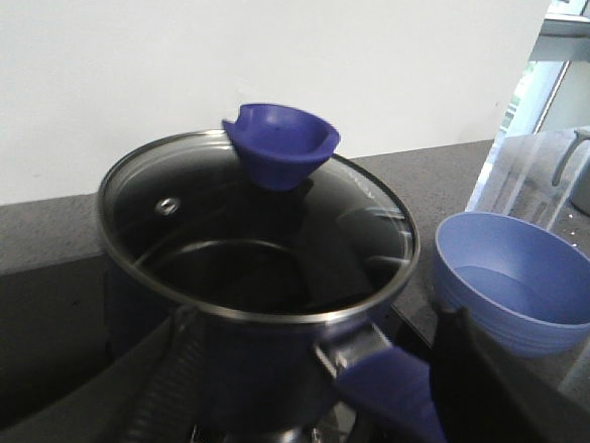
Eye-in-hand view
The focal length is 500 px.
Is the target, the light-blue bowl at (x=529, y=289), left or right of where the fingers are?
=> Right, as far as I can tell.
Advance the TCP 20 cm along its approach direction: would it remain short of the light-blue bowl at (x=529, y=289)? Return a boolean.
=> True
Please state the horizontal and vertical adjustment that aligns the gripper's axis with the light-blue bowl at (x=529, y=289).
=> Move the gripper 20.2 cm right and 17.4 cm down.
